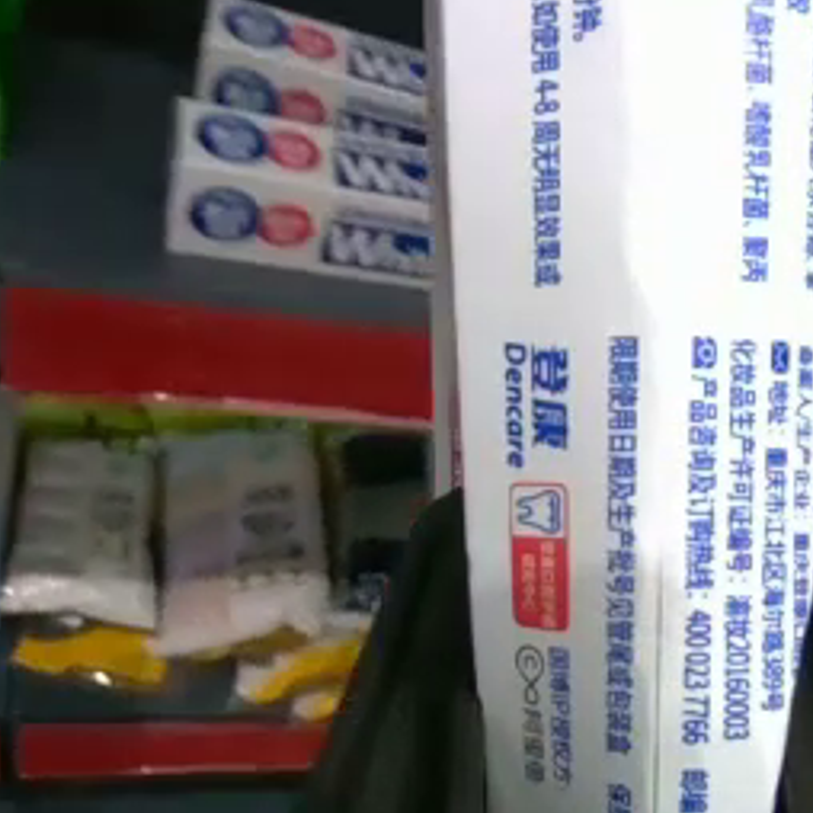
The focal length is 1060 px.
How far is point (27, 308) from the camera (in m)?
0.384
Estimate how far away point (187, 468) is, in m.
0.807
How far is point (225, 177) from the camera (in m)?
0.386
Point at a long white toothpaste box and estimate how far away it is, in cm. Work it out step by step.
Pixel: (296, 193)
Edge pixels: (292, 265), (312, 129)
Apparent size = sqrt((312 - 292)**2 + (265 - 129)**2) = 137 px
Real size ~ 5.2 cm
Distance = focal length * real size / apparent size = 1060 * 5.2 / 137 = 40.2 cm
